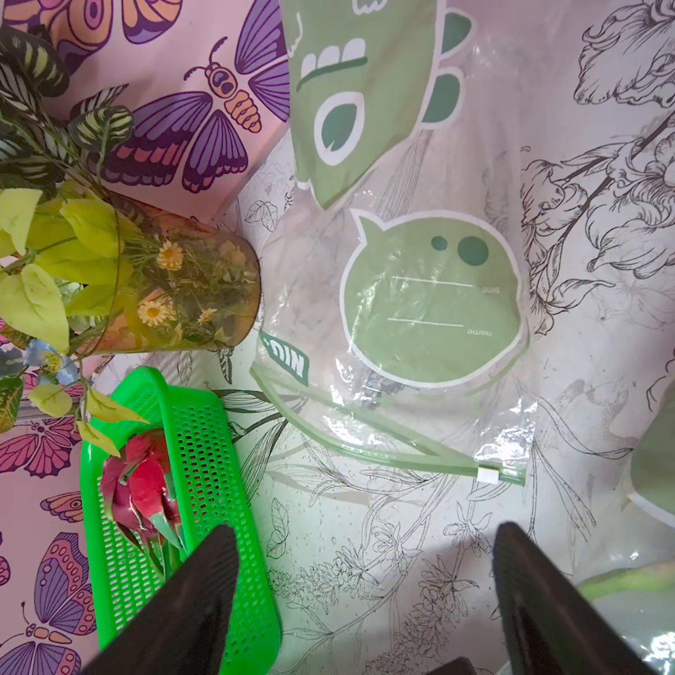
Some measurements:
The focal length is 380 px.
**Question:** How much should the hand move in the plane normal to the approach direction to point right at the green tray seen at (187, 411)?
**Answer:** 21.3 centimetres to the left / 19.3 centimetres down

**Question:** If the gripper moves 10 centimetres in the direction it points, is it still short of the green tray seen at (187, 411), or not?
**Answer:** Yes

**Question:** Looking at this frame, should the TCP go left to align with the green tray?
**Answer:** Yes

